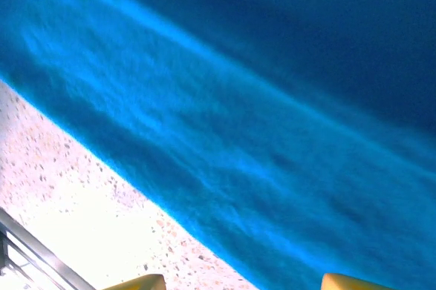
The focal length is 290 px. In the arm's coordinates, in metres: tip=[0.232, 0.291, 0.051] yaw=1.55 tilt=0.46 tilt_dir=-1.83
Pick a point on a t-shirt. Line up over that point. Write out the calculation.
T-shirt: at (260, 133)
Spot straight below the gripper: (280, 234)
Error right in the image ≈ -0.010 m
Error up in the image ≈ 0.042 m
Image right, in the arm's axes = (cos(yaw), sin(yaw)) = (cos(1.55), sin(1.55)) = (0.021, 1.000)
Image up, in the arm's axes = (-sin(yaw), cos(yaw)) = (-1.000, 0.021)
Move = error right × image right + error up × image up = -0.010 × (0.021, 1.000) + 0.042 × (-1.000, 0.021) = (-0.042, -0.009) m
Goal = tip + move = (0.232, 0.291) + (-0.042, -0.009) = (0.190, 0.282) m
Length of the move = √((-0.042)² + (-0.009)²) = 0.043 m
Already lined up (within 0.02 m)? 0.043 ≥ 0.02, so no
